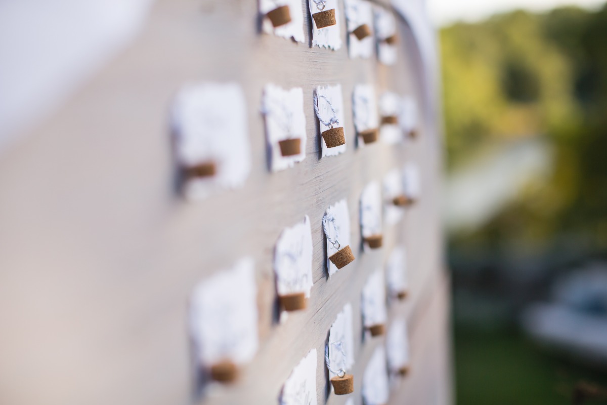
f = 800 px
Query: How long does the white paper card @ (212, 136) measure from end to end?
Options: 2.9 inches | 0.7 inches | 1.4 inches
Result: 2.9 inches
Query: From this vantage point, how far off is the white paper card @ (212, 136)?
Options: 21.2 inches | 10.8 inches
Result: 21.2 inches
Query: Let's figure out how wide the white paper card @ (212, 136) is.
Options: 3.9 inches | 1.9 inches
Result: 1.9 inches
